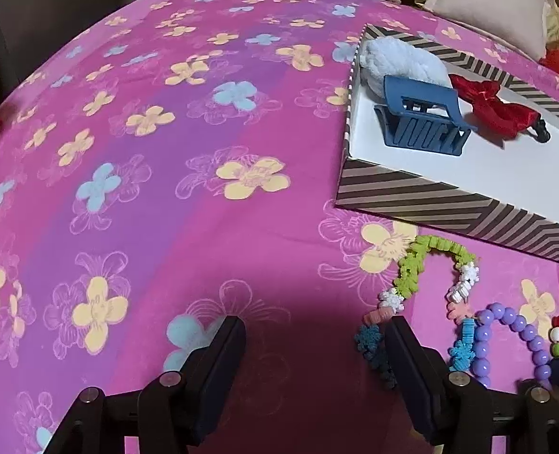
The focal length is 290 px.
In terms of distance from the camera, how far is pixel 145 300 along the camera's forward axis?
13.3 cm

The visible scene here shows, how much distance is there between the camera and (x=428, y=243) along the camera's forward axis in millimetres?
142

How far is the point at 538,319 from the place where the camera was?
119mm

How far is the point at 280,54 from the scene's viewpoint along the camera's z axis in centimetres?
24.6

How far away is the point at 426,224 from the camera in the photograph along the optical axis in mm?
150

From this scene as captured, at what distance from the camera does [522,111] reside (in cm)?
18.8

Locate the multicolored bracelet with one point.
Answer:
[425, 269]

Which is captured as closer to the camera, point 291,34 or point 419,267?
point 419,267

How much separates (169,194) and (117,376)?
106 millimetres

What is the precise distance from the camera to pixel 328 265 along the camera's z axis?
0.142 m

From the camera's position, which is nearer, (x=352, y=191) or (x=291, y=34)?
(x=352, y=191)

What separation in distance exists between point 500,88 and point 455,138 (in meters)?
0.144

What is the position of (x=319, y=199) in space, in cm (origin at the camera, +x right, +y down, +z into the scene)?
(2.3, -1.6, 16.5)

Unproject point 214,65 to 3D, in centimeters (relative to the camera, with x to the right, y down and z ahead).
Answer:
(-6.9, -16.0, 25.5)

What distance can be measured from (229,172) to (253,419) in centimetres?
13.6

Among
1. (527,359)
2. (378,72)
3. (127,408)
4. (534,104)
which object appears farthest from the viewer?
(534,104)

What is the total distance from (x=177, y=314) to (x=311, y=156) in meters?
0.123

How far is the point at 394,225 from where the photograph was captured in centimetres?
15.5
